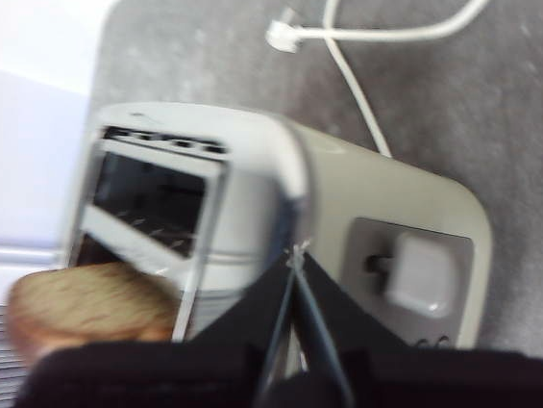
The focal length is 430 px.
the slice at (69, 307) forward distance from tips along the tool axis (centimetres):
5.2
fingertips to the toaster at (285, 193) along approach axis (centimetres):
2.5
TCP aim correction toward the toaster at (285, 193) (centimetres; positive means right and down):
(-0.6, -1.1)
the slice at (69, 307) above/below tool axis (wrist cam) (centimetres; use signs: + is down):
5.8
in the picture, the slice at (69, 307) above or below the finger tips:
below
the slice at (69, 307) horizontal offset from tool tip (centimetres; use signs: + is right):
-10.8
